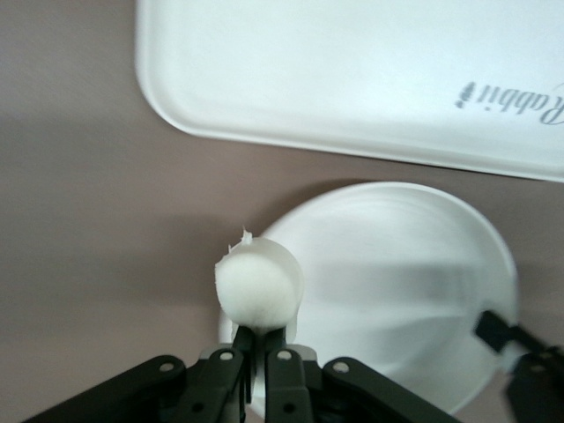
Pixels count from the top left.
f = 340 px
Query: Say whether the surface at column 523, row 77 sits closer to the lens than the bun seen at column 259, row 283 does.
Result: no
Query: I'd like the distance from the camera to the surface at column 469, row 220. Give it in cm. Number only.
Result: 19.5
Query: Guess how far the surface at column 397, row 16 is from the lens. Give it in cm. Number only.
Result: 19.4
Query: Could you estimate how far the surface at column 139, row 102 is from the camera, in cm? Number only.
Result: 19.9
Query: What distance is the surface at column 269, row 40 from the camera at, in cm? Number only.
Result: 19.3
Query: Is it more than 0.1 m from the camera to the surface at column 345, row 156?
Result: yes
